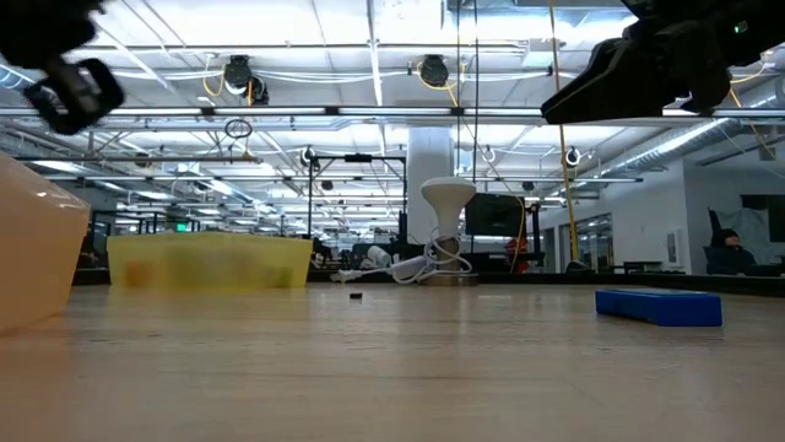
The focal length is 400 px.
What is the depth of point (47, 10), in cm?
21.4
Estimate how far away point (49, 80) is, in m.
0.267
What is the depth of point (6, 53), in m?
0.239
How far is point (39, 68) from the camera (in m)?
0.239
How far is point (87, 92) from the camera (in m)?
0.280
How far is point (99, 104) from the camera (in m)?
0.289
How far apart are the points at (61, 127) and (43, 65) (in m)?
0.043
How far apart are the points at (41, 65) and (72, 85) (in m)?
0.037
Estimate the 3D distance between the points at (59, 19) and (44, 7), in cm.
0.7
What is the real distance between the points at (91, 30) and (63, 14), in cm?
5.4
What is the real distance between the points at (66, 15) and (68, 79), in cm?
7.2
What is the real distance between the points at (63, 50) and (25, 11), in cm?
2.8
